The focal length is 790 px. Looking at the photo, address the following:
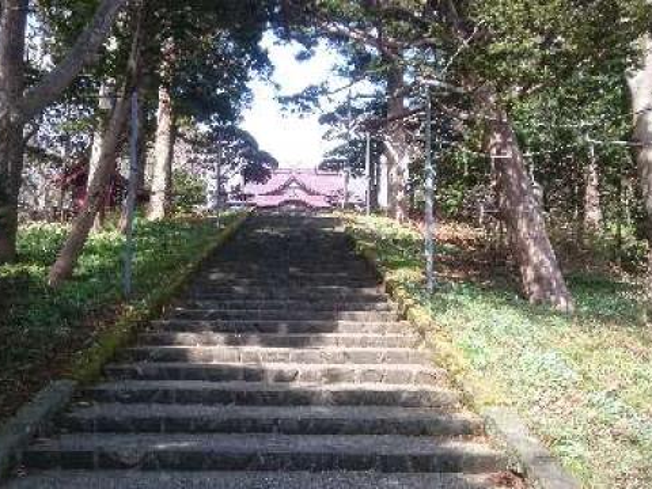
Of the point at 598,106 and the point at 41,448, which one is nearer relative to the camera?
the point at 41,448

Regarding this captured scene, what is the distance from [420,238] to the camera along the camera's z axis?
18685mm

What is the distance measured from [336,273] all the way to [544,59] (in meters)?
4.90

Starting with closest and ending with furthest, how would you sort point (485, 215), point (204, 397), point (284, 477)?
point (284, 477), point (204, 397), point (485, 215)

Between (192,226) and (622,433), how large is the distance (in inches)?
538

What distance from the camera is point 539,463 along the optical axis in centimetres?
574

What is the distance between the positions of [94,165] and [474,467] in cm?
1304

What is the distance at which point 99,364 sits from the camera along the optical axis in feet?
26.0

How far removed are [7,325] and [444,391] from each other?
4.75m

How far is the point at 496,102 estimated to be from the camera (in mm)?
11809

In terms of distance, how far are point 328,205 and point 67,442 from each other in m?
43.4

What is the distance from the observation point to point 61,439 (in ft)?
21.5

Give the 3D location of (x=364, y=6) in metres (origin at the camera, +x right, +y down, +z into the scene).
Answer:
(0.61, -3.76, 12.53)

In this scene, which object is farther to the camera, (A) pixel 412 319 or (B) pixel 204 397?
(A) pixel 412 319

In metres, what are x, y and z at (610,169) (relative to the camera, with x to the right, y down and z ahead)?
(6.77, -1.80, 19.19)

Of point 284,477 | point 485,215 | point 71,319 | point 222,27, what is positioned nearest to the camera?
point 284,477

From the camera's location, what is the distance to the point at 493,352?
832 cm

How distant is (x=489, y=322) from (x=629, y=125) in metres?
9.77

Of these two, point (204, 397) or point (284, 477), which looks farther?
point (204, 397)

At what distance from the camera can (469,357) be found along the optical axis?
810 cm

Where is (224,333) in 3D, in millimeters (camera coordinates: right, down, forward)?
(-1217, 1070, 9469)

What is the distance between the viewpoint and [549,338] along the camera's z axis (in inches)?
364

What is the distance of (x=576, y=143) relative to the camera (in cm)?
1607
